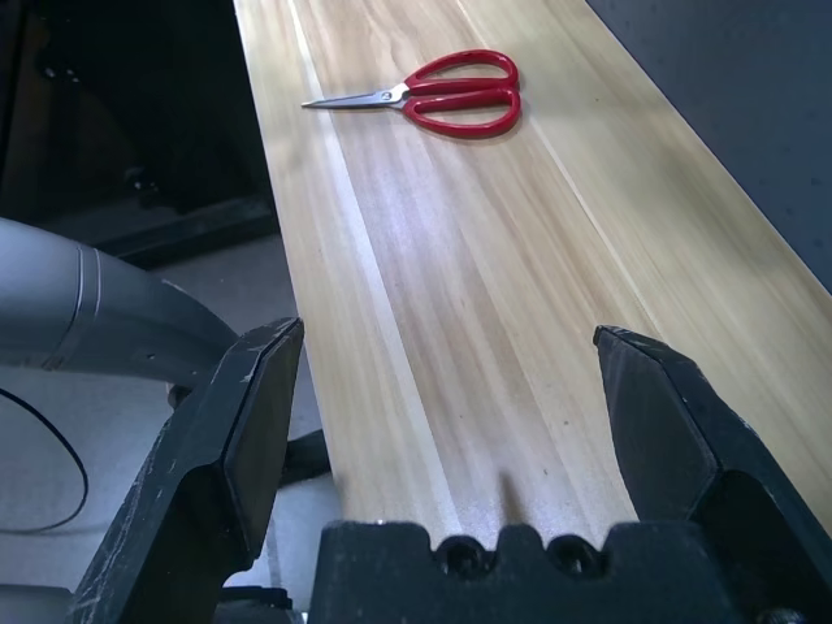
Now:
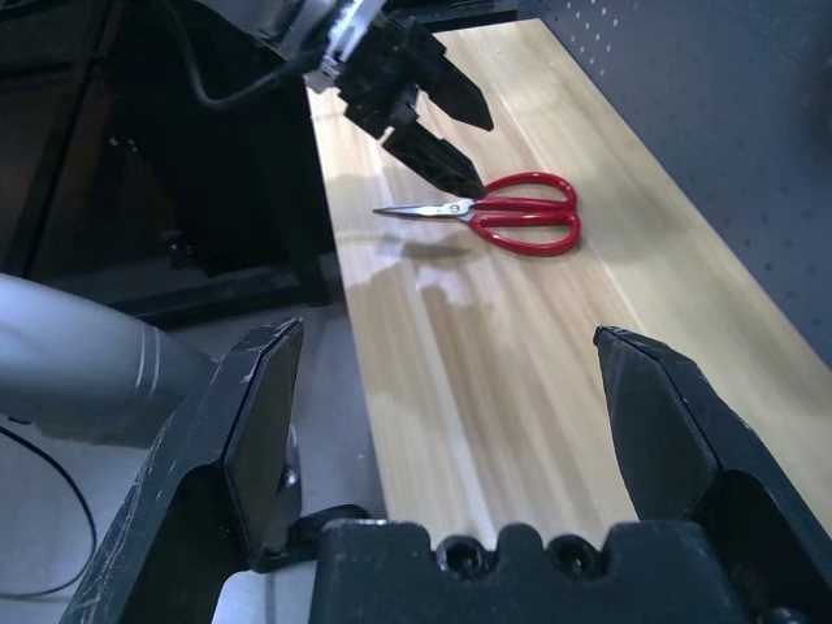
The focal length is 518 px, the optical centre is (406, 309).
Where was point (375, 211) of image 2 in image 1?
[304, 107]
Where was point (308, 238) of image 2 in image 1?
hidden
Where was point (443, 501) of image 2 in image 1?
[374, 387]
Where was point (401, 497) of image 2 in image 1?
[331, 387]
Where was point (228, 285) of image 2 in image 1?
[197, 220]
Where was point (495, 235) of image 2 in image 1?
[430, 120]
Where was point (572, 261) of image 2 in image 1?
[512, 141]
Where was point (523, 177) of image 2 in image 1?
[460, 56]
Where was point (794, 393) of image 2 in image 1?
[738, 255]
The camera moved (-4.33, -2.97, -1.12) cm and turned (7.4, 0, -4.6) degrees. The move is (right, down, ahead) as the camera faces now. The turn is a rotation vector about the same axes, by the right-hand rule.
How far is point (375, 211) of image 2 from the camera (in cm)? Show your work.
In image 1: (304, 107)
Lens distortion: small
Corrected for the turn = (304, 107) rotated by (-7.4, 0, 4.6) degrees = (321, 174)
Parallax in x = 321 - 375 = -54 px
Pixels from centre = 321 - 406 = -85 px
Depth = (focal length * move right - pixels from centre * move ahead) / parallax = (518 * (-4.33) - (-85) * (-1.12)) / (-54) = (-2242.94 - 95.2) / (-54) = -2338.14 / (-54) = 43.3 cm
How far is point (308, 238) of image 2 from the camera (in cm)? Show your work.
In image 1: hidden, so can't triangulate
Estimated depth ~ 100.2 cm
